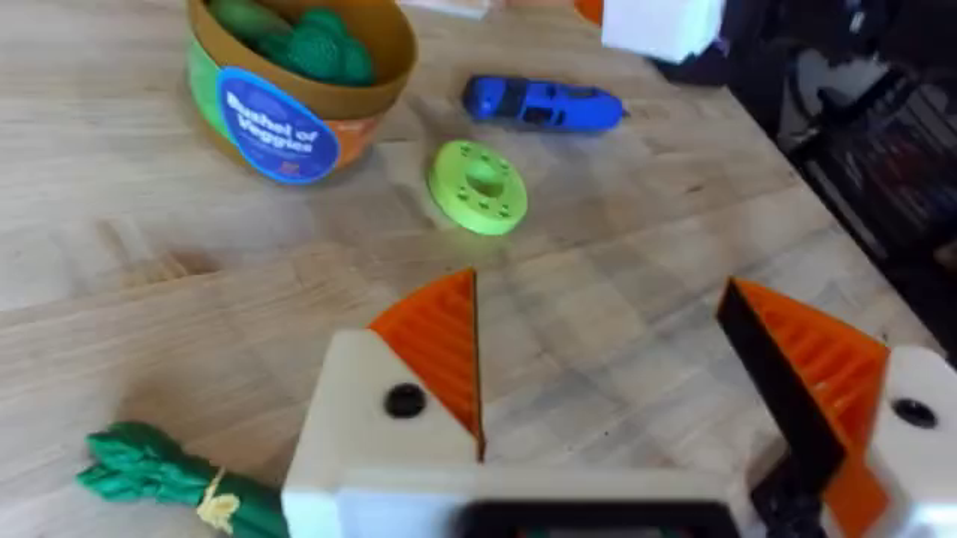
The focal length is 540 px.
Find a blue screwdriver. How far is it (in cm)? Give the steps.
Pixel: (542, 103)
Edge pixels: (540, 128), (546, 81)
Size in pixels = √((546 - 540)² + (128 - 81)²) = 47 px
True size ≈ 4.5 cm
Depth = focal length × true size / size in pixels = 540 × 4.5 / 47 = 51.7 cm
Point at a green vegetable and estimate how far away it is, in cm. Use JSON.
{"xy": [150, 475], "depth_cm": 23.5}
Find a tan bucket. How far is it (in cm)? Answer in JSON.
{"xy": [284, 127], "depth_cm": 32.0}
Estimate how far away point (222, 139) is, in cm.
37.0
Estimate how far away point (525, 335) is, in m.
0.410
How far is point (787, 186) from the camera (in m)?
0.853
